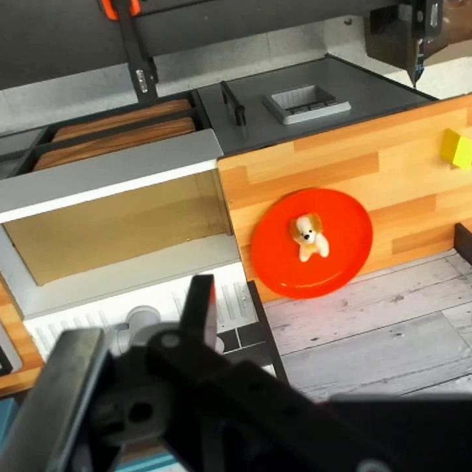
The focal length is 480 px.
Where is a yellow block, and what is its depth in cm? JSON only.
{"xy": [459, 148], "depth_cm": 66.3}
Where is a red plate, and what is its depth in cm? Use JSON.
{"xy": [272, 261], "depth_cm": 70.9}
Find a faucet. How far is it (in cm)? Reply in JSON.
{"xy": [143, 318], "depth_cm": 70.7}
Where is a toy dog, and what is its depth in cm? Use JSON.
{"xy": [309, 236], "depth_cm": 67.4}
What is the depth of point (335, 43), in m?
1.08
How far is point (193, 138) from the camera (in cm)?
74.0
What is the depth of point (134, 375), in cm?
11.2
